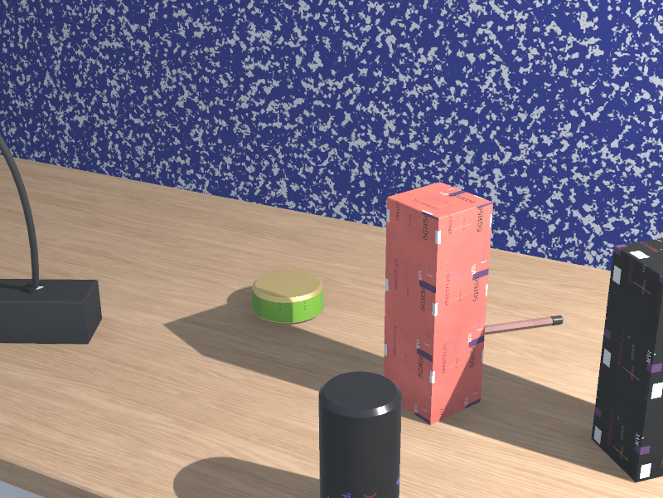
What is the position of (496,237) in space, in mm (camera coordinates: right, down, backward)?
(251, -17, -1491)

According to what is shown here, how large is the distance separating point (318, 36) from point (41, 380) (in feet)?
2.393

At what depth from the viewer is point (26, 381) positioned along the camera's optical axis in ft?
3.377

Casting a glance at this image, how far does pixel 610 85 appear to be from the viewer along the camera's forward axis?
1.329 meters

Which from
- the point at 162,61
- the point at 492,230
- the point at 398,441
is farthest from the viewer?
the point at 162,61

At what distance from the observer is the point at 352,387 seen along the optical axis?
78.2cm

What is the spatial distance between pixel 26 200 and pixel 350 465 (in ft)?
1.511

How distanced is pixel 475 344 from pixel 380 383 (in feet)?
0.632

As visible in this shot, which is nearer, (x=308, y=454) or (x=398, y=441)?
(x=398, y=441)

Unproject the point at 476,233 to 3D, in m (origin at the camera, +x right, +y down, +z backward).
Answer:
(0.133, -0.014, -0.901)

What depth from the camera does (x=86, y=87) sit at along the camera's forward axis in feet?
5.827

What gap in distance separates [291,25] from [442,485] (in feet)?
2.897

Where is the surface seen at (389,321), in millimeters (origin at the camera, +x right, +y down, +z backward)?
(56, 71, -961)

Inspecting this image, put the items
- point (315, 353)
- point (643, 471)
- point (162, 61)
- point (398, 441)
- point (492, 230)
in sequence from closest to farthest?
point (398, 441) → point (643, 471) → point (315, 353) → point (492, 230) → point (162, 61)

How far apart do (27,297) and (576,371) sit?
60.5 cm

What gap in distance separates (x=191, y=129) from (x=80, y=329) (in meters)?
0.672

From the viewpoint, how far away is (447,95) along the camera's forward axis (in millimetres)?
1447

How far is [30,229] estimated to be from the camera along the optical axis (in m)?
1.033

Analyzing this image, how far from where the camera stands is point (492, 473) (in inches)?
34.58

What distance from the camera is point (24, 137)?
189.6 cm

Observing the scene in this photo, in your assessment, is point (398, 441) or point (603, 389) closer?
point (398, 441)

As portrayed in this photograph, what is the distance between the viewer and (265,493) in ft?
2.802
